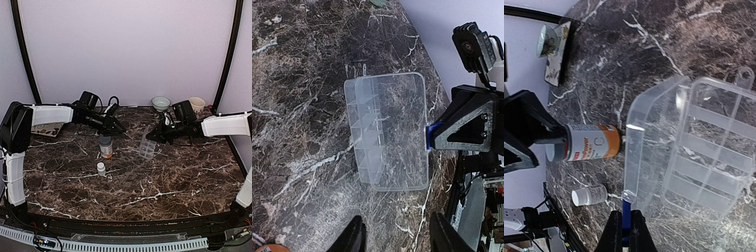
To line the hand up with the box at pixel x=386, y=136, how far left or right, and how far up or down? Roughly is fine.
left by 0.01 meters / up by 0.01 meters
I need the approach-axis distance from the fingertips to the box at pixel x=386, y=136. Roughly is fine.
0.09 meters
